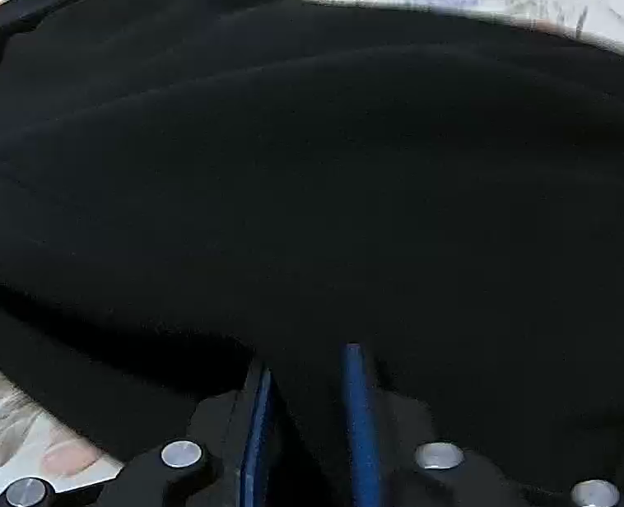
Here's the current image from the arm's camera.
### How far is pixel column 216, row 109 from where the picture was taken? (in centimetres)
20.7

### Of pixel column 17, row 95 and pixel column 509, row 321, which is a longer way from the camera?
pixel column 17, row 95

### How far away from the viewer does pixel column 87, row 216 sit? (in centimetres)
19.8

